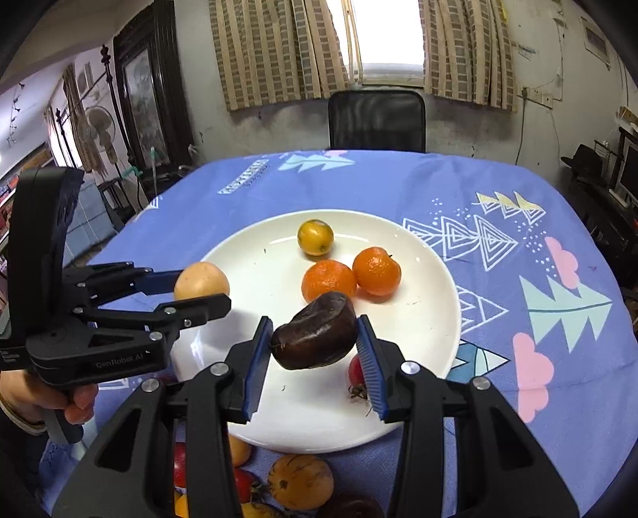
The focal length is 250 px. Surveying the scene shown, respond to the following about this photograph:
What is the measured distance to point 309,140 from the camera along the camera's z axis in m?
1.25

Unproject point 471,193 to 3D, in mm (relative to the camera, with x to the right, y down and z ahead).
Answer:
(254, -109, 333)

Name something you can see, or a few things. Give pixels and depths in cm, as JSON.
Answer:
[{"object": "dark fruit", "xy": [315, 331], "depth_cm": 10.6}]

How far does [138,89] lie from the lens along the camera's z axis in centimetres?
100.2

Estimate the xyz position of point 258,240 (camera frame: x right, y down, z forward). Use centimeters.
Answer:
(-6.9, -2.5, 28.7)

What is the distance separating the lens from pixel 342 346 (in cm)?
10.7

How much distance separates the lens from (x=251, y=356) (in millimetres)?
86

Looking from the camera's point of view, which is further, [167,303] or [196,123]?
[196,123]

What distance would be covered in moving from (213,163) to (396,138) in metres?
0.74

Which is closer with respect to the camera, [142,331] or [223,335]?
[142,331]

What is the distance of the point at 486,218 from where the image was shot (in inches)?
11.11

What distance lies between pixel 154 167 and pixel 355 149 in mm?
1342

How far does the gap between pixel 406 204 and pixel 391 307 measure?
0.637 ft

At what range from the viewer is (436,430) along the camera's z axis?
47 millimetres

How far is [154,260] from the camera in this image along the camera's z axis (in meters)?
0.32

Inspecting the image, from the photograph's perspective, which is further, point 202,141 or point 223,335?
point 202,141

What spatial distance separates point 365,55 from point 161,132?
4.270 feet

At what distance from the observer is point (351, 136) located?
982 mm
